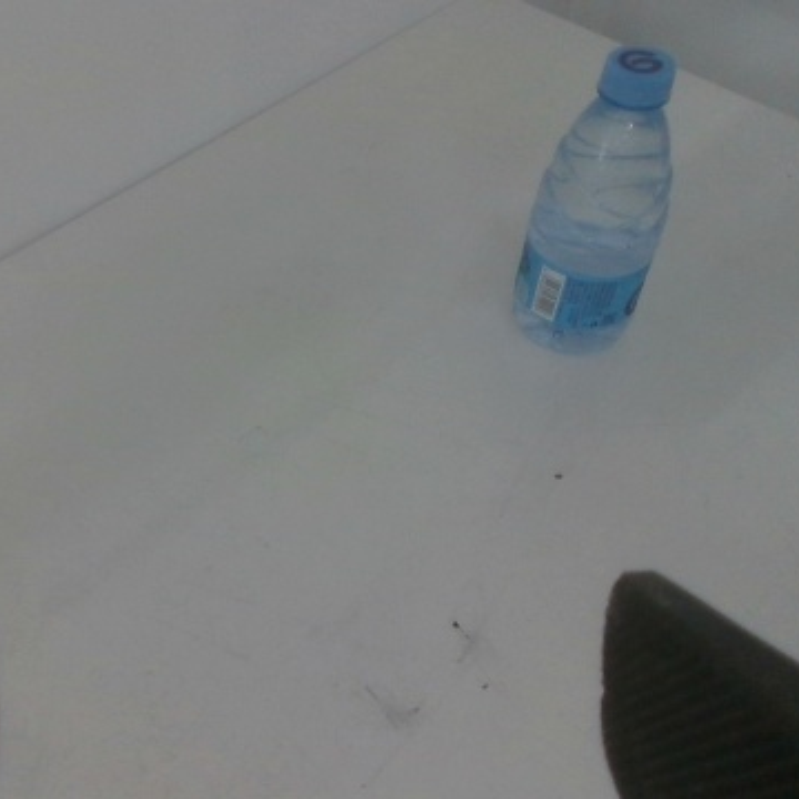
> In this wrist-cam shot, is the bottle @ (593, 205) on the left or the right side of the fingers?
right
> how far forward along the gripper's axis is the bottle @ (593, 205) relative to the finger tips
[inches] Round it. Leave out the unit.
15
